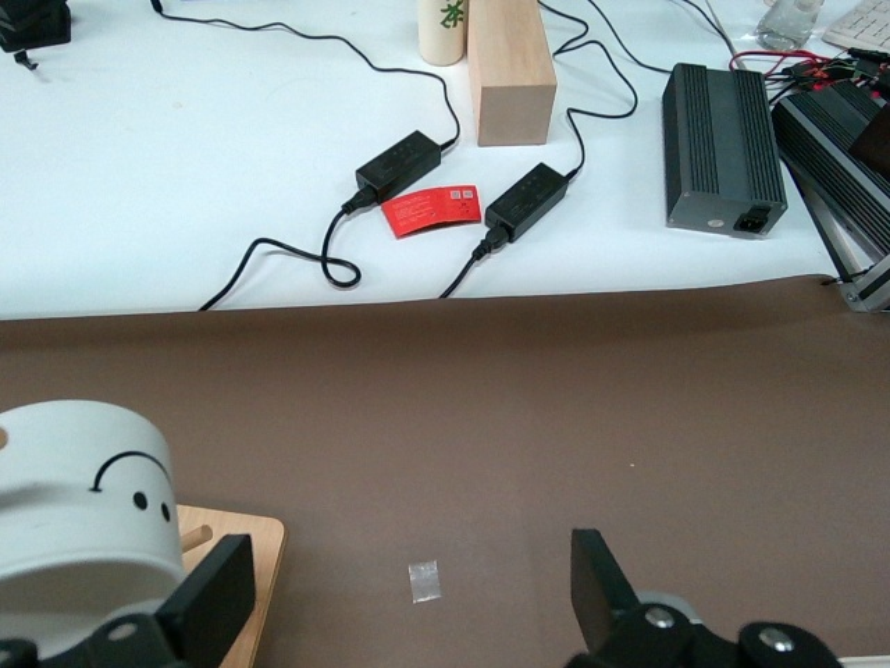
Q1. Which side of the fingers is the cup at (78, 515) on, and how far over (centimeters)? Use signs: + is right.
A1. -13

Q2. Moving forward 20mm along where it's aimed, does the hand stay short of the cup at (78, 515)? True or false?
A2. true

